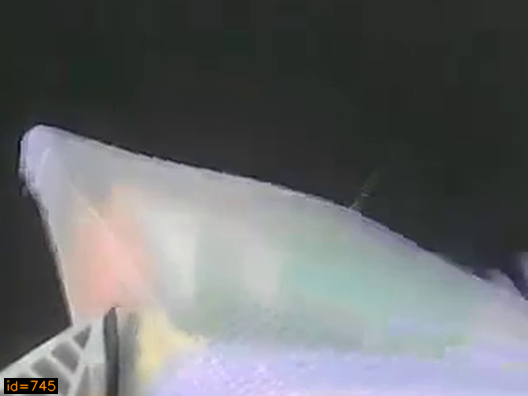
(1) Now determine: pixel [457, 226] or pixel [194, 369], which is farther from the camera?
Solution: Looks like pixel [457, 226].
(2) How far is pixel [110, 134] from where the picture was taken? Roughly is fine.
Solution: That's 30 centimeters.
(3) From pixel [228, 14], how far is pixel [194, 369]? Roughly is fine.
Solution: Close to 23 centimeters.
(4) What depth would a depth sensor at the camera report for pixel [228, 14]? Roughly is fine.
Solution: It's roughly 32 centimeters from the lens.
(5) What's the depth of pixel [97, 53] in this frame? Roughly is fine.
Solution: Looks like 30 centimeters.
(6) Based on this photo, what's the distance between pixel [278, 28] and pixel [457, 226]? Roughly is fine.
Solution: About 12 centimeters.
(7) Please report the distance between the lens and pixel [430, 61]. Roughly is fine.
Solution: The camera is 35 centimeters from pixel [430, 61].
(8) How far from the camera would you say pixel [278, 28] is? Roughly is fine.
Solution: It's 32 centimeters away.
